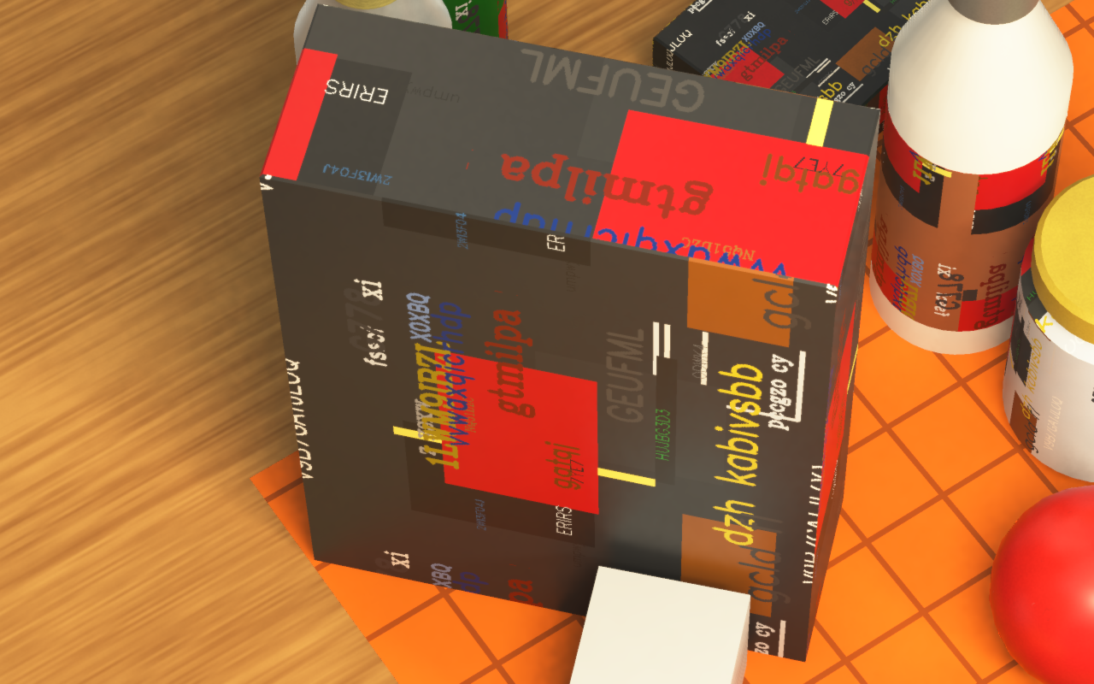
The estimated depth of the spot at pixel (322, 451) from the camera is 1.23 m.
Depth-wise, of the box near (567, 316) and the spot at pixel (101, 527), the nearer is the box near (567, 316).
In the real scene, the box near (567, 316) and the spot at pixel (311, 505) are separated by 0.17 m, point to point.
